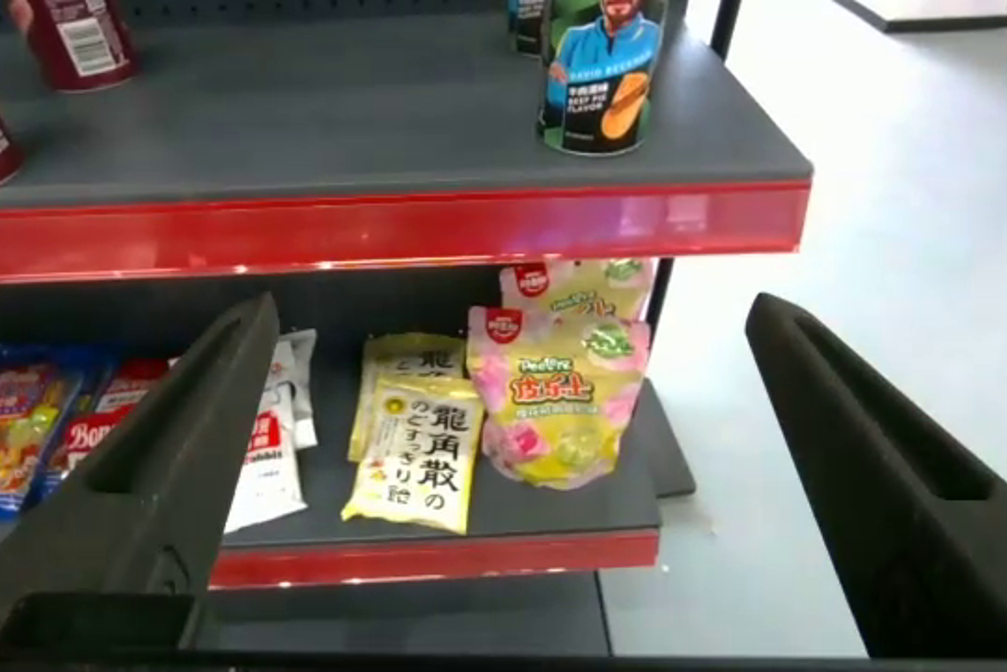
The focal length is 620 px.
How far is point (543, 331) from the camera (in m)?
0.595
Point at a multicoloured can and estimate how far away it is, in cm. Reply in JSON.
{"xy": [73, 28], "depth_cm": 41.6}
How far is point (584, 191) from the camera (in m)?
0.331
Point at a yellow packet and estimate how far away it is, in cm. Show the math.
Location: (413, 488)
Endpoints: (368, 444), (474, 459)
Size in pixels = √((474 - 368)² + (459 - 444)²) = 107 px
Real size ≈ 11.9 cm
Distance = focal length · real size / size in pixels = 620 · 11.9 / 107 = 69.0 cm
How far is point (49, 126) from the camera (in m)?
0.402
